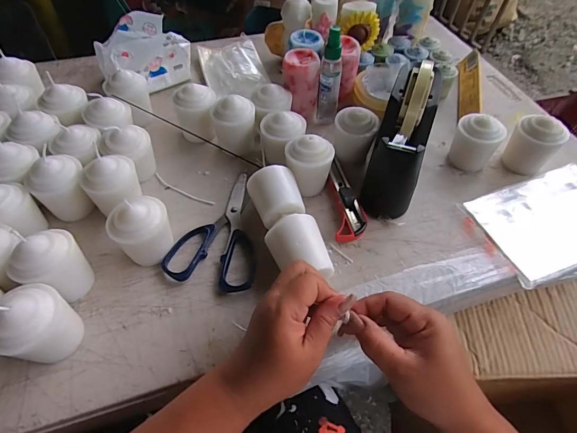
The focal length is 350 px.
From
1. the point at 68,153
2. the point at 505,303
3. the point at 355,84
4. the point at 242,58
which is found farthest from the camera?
the point at 242,58

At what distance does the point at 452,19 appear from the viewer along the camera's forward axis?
2052mm

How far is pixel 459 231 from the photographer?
41.5 centimetres

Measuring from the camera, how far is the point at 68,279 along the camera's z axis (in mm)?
328

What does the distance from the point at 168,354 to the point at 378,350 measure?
0.192 m

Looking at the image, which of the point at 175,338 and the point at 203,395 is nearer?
the point at 203,395

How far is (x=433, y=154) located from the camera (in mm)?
498

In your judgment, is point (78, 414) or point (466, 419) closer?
point (466, 419)

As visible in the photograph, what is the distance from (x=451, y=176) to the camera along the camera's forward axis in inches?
18.59

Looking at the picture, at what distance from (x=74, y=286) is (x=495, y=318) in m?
0.493

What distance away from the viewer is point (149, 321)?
0.345 m

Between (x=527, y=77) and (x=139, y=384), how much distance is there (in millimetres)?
2470

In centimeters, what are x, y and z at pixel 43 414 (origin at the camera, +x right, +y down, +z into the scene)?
(-20.6, 16.7, 29.7)

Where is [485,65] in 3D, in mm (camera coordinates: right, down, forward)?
(349, -268, 623)

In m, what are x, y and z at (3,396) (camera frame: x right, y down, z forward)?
(-0.246, 0.156, 0.304)

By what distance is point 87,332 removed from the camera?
1.105 feet

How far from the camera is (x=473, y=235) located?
0.411 metres

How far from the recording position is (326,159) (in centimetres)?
41.2

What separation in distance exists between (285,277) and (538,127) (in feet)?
1.220

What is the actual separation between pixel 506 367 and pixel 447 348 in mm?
246

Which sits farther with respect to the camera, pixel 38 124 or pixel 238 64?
pixel 238 64

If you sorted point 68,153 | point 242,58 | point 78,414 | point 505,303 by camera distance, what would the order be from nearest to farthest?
point 78,414 < point 68,153 < point 505,303 < point 242,58

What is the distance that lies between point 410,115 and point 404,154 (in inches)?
2.13
